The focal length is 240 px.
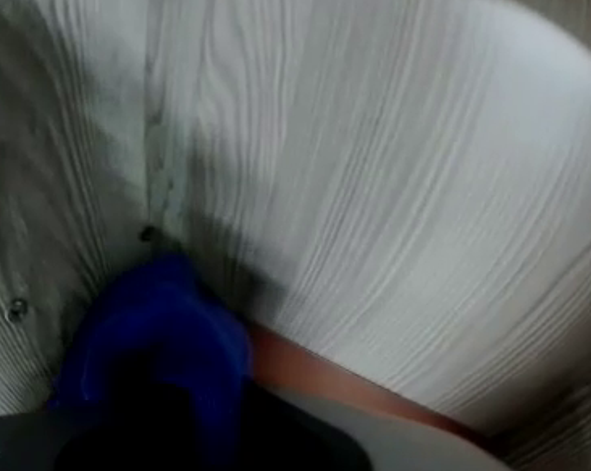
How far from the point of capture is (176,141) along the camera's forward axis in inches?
3.82

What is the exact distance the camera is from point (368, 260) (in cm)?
10.6

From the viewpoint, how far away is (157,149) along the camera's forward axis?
88 millimetres

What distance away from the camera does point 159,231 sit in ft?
0.35

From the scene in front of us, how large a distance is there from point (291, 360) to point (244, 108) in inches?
5.05

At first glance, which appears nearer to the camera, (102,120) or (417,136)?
(102,120)

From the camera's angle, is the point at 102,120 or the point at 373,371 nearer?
the point at 102,120

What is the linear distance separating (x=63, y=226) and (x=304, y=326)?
0.12 meters

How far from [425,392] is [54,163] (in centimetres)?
19.8

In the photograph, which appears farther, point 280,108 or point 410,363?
point 410,363

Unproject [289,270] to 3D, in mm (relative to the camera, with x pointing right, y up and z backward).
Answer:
(-2, -17, -120)

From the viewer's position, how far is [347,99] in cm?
8.6

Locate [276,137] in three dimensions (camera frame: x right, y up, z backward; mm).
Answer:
(-6, 40, -98)

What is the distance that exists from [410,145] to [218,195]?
8.5 centimetres

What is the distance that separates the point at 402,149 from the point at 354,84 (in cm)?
2.8

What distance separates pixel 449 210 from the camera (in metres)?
0.09

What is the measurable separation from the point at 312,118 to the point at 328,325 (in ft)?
0.32

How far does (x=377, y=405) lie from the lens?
11.9cm

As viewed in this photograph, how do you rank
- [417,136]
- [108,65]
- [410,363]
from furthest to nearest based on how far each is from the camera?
[410,363] > [417,136] > [108,65]

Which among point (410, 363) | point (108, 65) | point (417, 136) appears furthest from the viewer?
point (410, 363)

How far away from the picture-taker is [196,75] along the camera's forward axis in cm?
9.2

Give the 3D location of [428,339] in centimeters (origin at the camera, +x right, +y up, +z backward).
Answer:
(6.6, -4.7, -11.0)

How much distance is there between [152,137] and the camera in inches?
3.30
